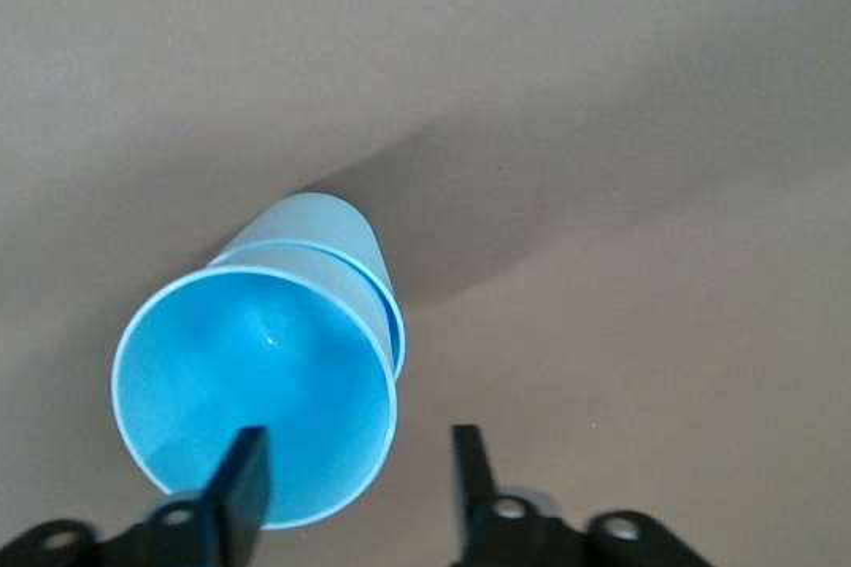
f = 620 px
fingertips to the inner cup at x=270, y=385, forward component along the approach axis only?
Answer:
Approximately 73 mm.
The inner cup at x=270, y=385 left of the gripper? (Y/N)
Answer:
Y
